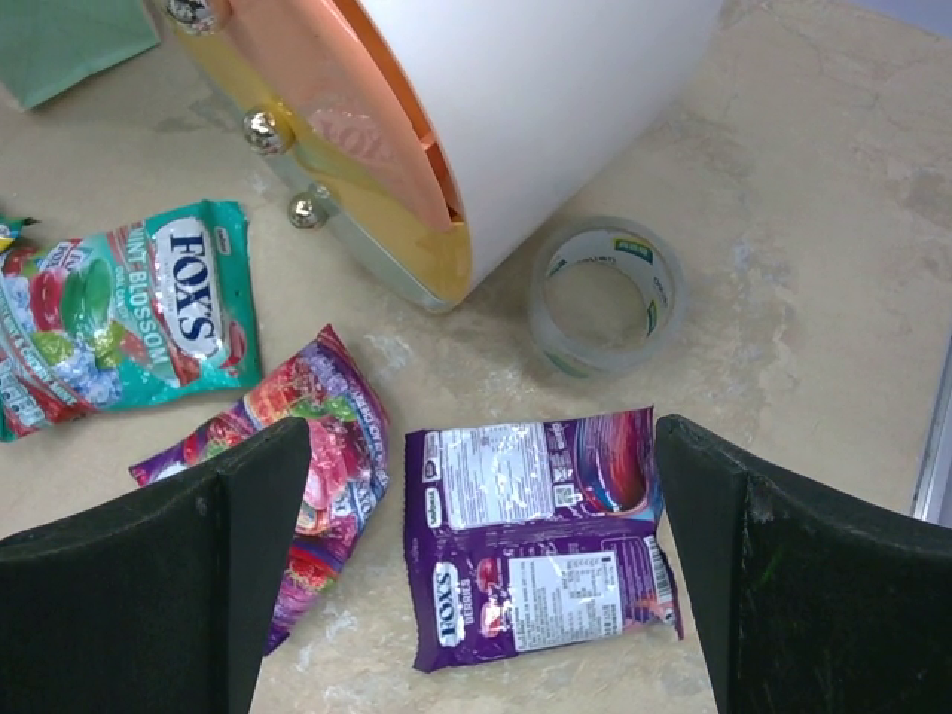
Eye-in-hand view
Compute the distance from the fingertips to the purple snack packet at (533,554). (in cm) ~20.3 cm.
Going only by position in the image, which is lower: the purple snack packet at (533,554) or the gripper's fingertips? The purple snack packet at (533,554).
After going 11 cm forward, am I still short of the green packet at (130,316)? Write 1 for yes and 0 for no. 1
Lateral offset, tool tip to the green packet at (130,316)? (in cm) Left 20.9 cm.
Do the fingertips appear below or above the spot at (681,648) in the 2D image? Above.
